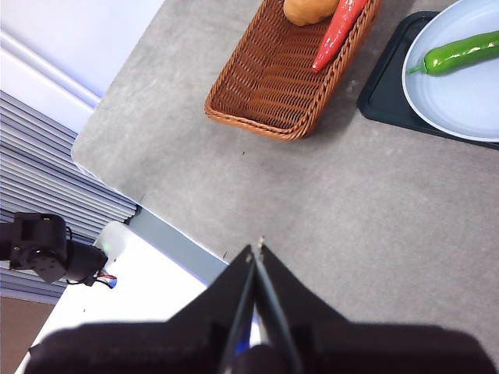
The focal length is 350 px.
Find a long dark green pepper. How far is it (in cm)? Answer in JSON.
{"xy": [460, 53], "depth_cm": 38.4}
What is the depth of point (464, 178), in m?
0.364
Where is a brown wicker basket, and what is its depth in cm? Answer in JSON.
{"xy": [265, 86], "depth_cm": 55.1}
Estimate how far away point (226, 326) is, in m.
0.073
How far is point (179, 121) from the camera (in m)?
0.646
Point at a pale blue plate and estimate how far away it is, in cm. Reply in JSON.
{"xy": [460, 109], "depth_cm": 38.8}
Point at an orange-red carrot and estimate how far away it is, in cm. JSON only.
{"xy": [335, 35], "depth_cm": 46.0}
